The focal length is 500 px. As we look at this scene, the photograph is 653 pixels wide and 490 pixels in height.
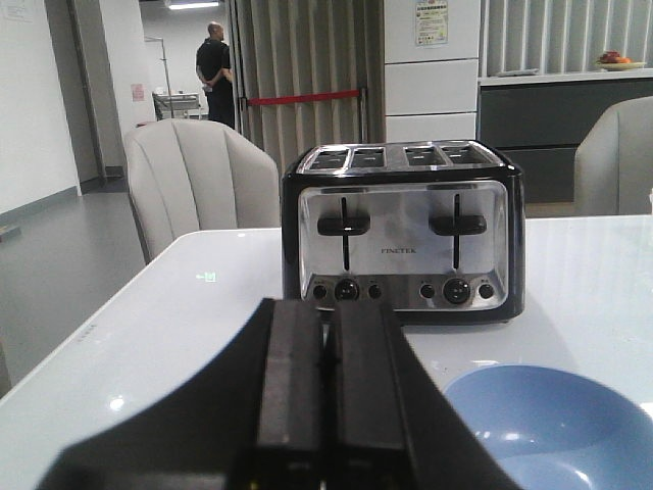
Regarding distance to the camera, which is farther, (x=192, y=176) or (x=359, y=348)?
(x=192, y=176)

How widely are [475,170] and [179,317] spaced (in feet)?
1.251

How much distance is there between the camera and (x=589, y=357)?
0.482 meters

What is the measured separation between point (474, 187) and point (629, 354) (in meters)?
0.215

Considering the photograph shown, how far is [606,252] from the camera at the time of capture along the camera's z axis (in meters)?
0.745

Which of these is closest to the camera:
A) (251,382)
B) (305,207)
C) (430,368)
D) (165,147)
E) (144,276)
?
(251,382)

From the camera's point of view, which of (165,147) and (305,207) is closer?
(305,207)

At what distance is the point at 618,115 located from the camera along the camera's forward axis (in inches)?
62.74

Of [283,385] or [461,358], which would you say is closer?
[283,385]

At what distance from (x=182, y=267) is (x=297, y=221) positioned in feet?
1.044

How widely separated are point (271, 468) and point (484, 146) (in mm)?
624

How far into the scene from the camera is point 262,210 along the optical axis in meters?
1.680

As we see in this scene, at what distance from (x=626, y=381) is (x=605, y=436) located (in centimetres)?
12.8

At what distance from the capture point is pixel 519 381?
14.72 inches

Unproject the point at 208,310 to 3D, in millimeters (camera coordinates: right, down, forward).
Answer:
(-147, 109, 619)

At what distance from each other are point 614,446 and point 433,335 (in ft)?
0.717

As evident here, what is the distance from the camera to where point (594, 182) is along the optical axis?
5.153 feet

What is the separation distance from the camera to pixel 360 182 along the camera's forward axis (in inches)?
20.05

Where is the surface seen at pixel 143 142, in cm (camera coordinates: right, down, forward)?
(-53.1, -23.1, 145.2)

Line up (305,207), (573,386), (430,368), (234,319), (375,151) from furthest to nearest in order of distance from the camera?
(375,151) → (234,319) → (305,207) → (430,368) → (573,386)

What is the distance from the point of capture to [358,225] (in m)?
0.515

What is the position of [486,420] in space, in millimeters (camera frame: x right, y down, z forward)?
(116, 144, 368)

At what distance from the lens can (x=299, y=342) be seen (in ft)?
0.318
